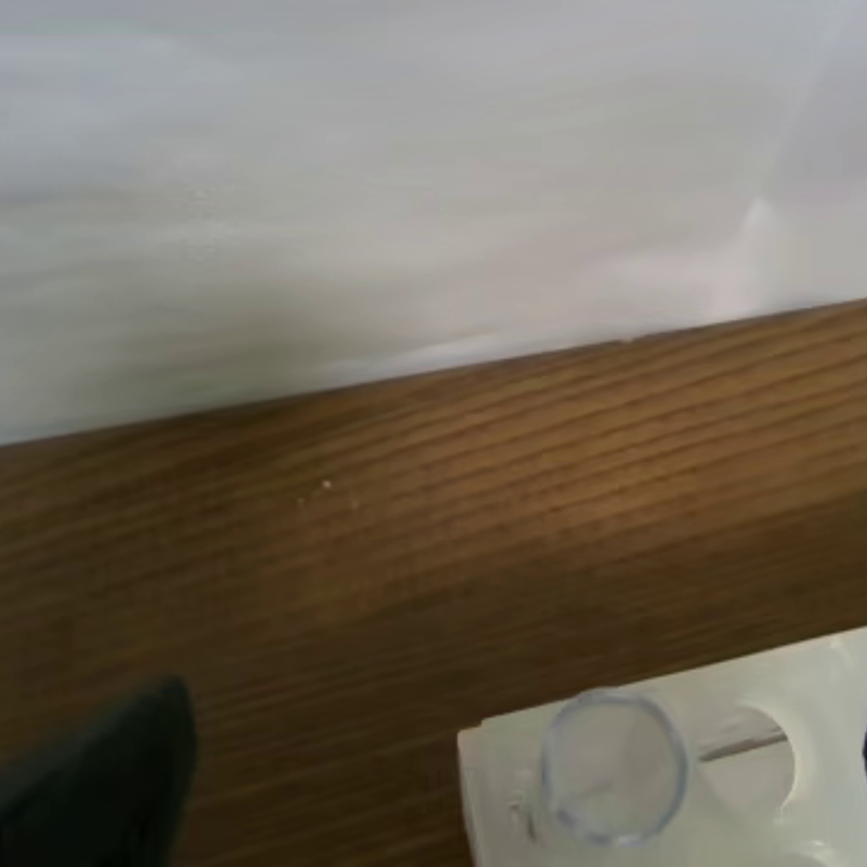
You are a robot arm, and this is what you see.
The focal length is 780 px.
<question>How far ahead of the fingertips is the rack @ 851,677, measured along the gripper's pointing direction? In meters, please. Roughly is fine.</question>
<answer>0.03 m.</answer>
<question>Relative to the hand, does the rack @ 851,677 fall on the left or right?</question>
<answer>Right.</answer>
